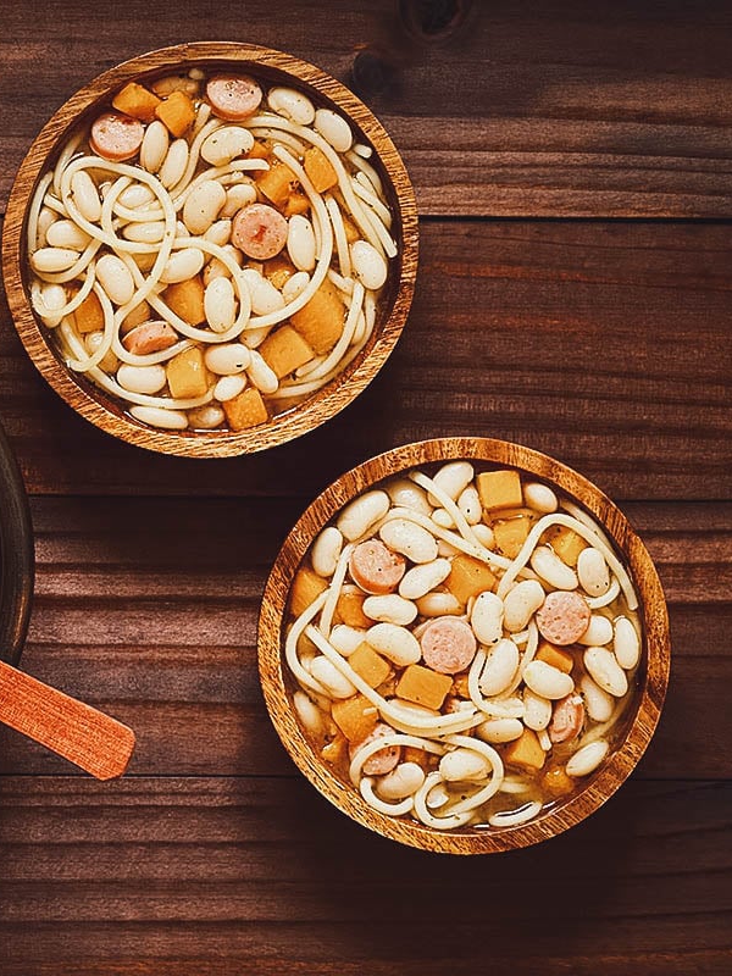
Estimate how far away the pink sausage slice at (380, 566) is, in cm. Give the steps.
Endpoints: (348, 566), (406, 566)
Physical span ≈ 2.1 cm
Apparent span = 406 - 348 = 58 px
Focal length ≈ 2180 px
Distance = focal length × physical span / apparent span = 2180 × 2.1 / 58 = 78.9 cm
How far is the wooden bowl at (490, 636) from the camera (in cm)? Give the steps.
Endpoints: (464, 437), (464, 856)
Physical span ≈ 15.1 cm
Apparent span = 856 - 437 = 419 px
Distance = focal length × physical span / apparent span = 2180 × 15.1 / 419 = 78.6 cm
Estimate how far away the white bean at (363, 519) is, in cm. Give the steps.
Endpoints: (341, 535), (386, 493)
Physical span ≈ 2.2 cm
Apparent span = √((386 - 341)² + (535 - 493)²) = 62 px
Distance = focal length × physical span / apparent span = 2180 × 2.2 / 62 = 77.4 cm
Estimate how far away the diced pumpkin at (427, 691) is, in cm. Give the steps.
Endpoints: (399, 678), (448, 696)
Physical span ≈ 1.9 cm
Apparent span = √((448 - 399)² + (696 - 678)²) = 52 px
Distance = focal length × physical span / apparent span = 2180 × 1.9 / 52 = 79.7 cm
